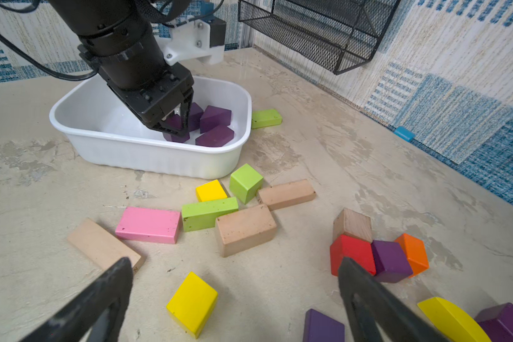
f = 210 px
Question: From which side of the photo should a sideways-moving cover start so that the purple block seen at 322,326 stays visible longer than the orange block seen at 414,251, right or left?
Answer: Right.

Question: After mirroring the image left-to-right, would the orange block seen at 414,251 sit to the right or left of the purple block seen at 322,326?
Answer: Left.

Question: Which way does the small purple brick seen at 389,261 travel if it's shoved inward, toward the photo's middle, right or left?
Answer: Left.

